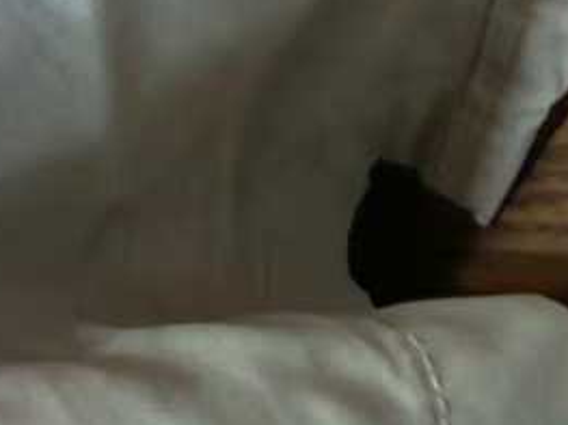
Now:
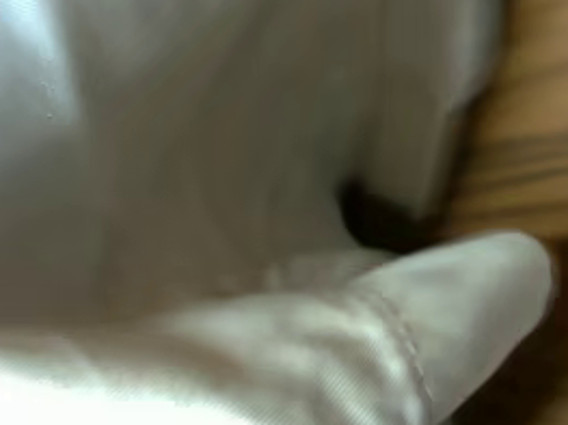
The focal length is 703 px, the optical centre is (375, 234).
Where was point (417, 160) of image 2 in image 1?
[499, 158]
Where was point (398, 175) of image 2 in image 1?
[470, 173]
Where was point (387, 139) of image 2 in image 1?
[463, 129]
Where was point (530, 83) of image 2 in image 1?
out of view
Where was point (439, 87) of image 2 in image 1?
[542, 74]
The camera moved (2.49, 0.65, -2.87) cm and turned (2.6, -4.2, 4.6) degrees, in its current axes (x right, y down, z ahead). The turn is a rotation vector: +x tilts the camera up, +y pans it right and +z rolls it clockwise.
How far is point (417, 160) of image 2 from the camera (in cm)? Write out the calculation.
In image 1: (499, 158)
Lens distortion: small
Without the rotation = (499, 158) rotated by (-2.6, 4.2, -4.6) degrees = (547, 177)
Parallax in x = 547 − 417 = 130 px
Pixels from centre = 547 − 375 = 172 px
Depth = (focal length × move right − pixels from centre × move ahead) ÷ parallax = (703 × 2.49 − 172 × (-2.87)) ÷ 130 = (1750.47 − (-493.64)) ÷ 130 = 2244.11 ÷ 130 = 17.3 cm
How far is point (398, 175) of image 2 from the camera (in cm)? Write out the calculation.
In image 1: (470, 173)
Lens distortion: small
Without the rotation = (470, 173) rotated by (-2.6, 4.2, -4.6) degrees = (519, 195)
Parallax in x = 519 − 398 = 121 px
Pixels from centre = 519 − 375 = 144 px
Depth = (focal length × move right − pixels from centre × move ahead) ÷ parallax = (703 × 2.49 − 144 × (-2.87)) ÷ 121 = (1750.47 − (-413.28)) ÷ 121 = 2163.75 ÷ 121 = 17.9 cm
